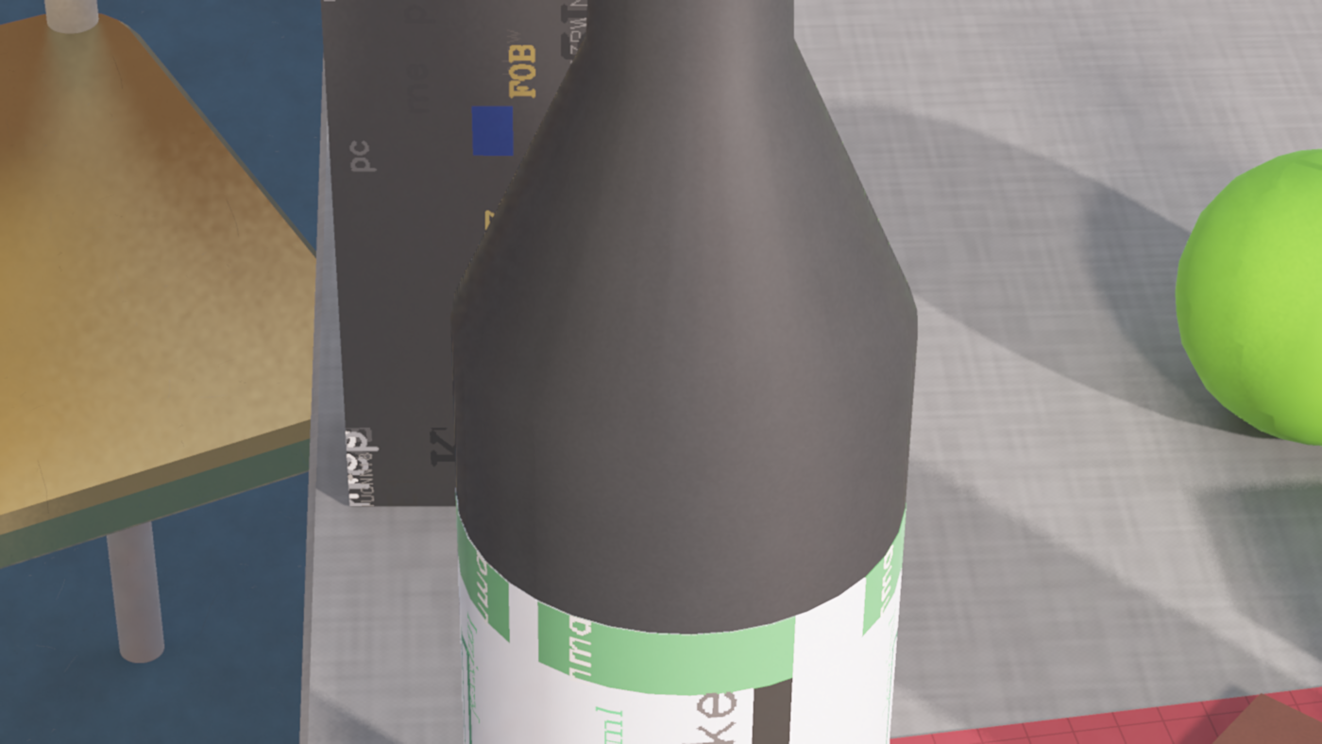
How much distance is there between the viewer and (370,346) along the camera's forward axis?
0.754m

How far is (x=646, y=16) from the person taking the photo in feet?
1.572

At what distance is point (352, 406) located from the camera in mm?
765

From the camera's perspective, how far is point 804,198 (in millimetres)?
496

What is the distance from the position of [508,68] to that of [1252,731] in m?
0.217

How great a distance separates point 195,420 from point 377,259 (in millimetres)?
779

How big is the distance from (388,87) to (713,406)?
23.7 centimetres

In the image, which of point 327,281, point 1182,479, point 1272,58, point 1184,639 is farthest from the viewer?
point 1272,58

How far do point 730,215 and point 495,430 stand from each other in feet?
0.178

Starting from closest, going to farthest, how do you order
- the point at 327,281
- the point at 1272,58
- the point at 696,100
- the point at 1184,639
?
the point at 696,100, the point at 1184,639, the point at 327,281, the point at 1272,58

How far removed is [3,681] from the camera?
204.1cm

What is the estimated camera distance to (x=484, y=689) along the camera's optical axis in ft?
1.810

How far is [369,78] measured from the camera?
0.711 metres

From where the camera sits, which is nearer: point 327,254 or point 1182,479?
point 1182,479

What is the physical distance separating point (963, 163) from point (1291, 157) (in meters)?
0.135

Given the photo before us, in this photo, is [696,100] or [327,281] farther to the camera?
[327,281]

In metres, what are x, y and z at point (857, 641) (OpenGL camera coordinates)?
(0.033, -0.045, -0.538)

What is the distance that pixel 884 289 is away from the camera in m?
0.513

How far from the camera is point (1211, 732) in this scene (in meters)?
0.722

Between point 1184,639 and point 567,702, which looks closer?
point 567,702

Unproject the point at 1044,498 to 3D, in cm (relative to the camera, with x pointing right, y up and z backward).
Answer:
(9.3, -3.1, -78.9)

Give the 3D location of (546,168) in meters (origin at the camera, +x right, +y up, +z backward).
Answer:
(-0.018, 0.031, -0.501)

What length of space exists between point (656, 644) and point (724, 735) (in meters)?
0.023
